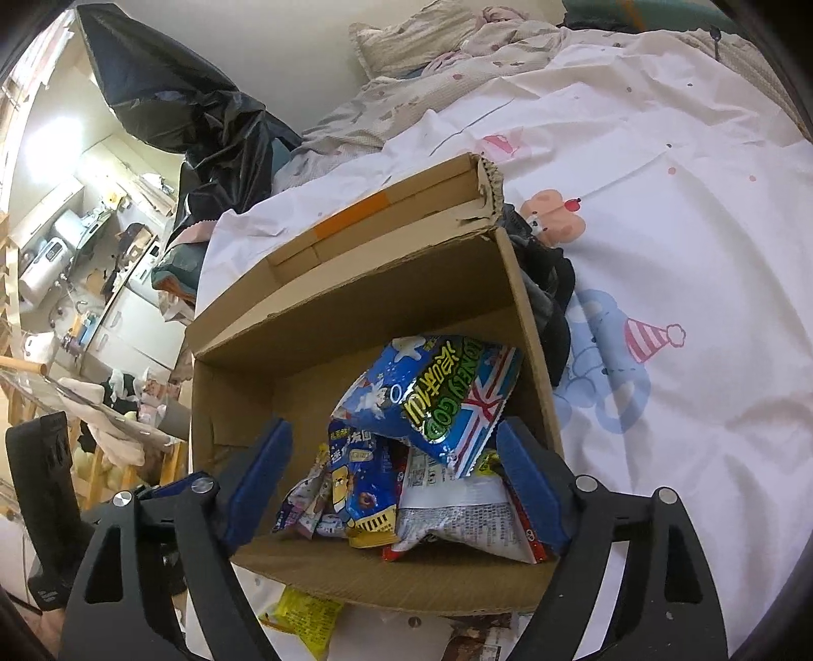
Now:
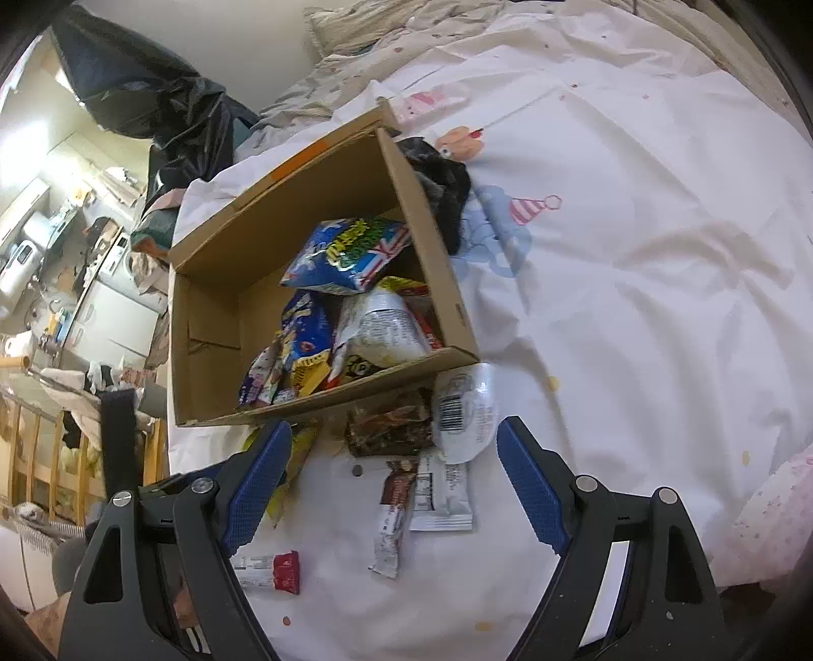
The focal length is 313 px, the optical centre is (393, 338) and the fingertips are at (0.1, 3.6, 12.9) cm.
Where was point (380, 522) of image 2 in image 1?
out of view
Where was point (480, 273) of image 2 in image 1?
[585, 425]
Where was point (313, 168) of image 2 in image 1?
[397, 266]
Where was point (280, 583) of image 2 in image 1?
out of view
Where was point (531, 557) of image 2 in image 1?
out of view
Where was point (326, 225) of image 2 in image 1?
[401, 349]
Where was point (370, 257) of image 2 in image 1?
[464, 418]
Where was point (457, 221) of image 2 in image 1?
[565, 347]
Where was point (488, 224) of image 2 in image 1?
[595, 349]
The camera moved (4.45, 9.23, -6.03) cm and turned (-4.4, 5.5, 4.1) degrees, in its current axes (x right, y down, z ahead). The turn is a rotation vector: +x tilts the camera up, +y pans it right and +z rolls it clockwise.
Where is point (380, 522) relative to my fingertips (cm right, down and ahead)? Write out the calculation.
In image 1: out of view, so can't triangulate
Depth ≈ 19.5 cm
Right of the camera ≈ -0.9 cm
Down from the camera ≈ 13.1 cm
From the fingertips = (right, down, depth) - fingertips = (-0.9, 13.1, 19.5) - (0.1, 3.6, 12.9) = (-1.0, 9.5, 6.6) cm
Between the fingers? no
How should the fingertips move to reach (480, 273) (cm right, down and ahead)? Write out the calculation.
In image 1: (585, 425)
Lens distortion: too large to triangulate
Depth ≈ 26.1 cm
Right of the camera ≈ 7.5 cm
Down from the camera ≈ -5.6 cm
From the fingertips = (right, down, depth) - fingertips = (7.5, -5.6, 26.1) - (0.1, 3.6, 12.9) = (7.4, -9.2, 13.2) cm
Between the fingers? no
